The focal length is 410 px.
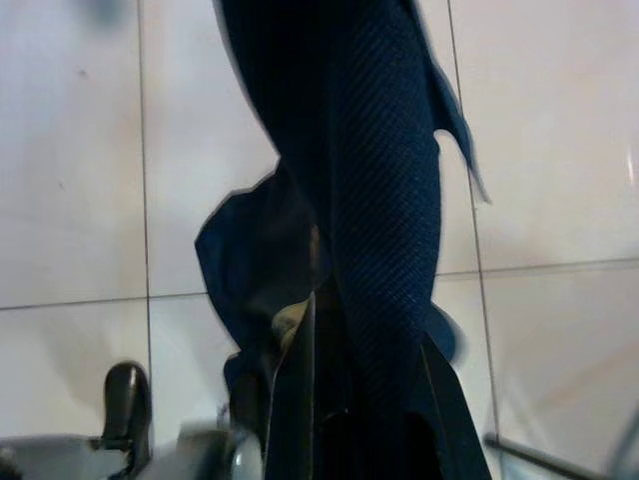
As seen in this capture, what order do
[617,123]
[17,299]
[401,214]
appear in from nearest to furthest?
[401,214] → [17,299] → [617,123]

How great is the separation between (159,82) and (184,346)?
43.5cm

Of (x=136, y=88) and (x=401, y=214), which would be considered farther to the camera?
(x=136, y=88)

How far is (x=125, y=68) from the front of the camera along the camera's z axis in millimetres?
674

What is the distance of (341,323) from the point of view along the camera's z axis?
0.231ft

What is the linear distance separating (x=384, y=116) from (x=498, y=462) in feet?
2.737

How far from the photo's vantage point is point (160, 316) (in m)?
0.626

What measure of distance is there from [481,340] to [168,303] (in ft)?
1.864

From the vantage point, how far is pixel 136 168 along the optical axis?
0.645 metres

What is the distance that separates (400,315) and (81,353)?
2.252ft

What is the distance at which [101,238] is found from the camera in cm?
62.5

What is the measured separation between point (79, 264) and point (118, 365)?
0.166 meters

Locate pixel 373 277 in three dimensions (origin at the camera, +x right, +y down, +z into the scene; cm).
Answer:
(0.8, 0.7, 6.4)

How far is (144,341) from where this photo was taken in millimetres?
617

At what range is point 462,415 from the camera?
6.5cm

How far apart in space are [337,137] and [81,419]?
706 millimetres

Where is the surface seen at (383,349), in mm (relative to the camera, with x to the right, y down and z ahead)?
(10, 19, 65)

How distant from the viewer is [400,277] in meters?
0.063

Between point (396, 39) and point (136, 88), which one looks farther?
point (136, 88)

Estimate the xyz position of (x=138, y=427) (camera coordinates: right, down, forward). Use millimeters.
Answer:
(-266, 283, 578)

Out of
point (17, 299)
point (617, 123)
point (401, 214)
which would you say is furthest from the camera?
point (617, 123)

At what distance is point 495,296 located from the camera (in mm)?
772

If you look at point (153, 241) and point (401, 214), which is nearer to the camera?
point (401, 214)
